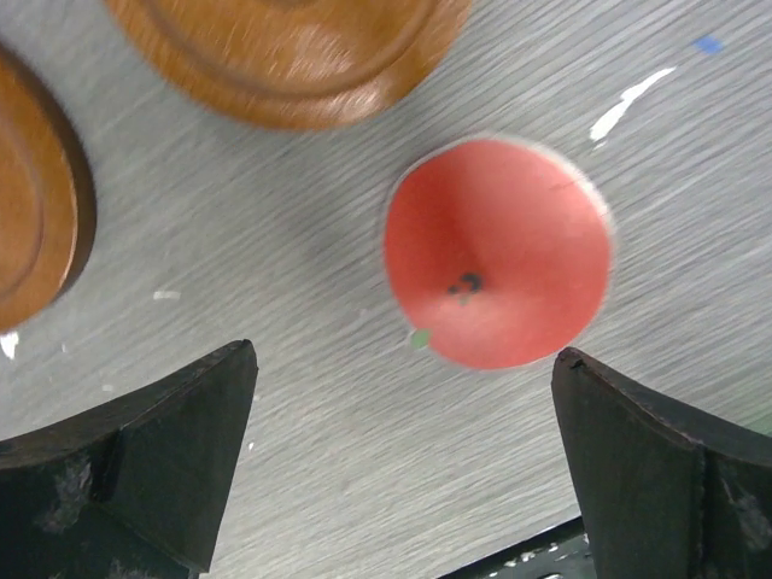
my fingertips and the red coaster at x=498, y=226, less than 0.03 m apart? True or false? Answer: false
